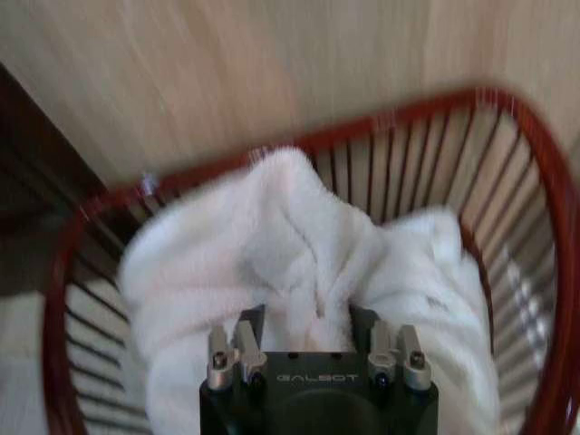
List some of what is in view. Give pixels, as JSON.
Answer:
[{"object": "towel", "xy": [290, 263]}]

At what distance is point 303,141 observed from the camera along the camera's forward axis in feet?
0.847
